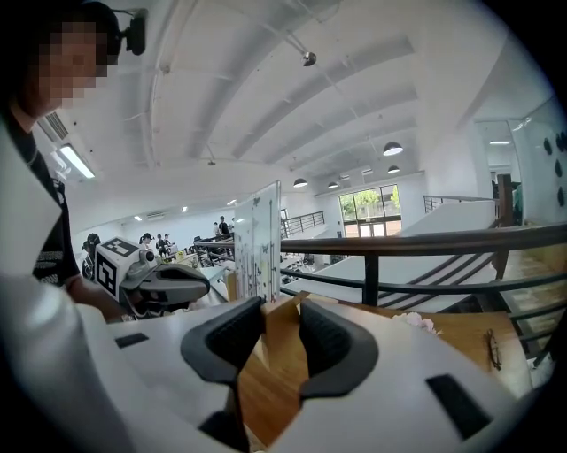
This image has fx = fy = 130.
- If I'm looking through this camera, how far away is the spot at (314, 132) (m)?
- Approximately 3.658 metres
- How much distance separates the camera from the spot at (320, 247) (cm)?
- Approximately 67.3 centimetres
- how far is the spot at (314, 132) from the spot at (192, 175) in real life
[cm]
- Approximately 416.2 centimetres
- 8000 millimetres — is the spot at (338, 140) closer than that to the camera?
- Yes
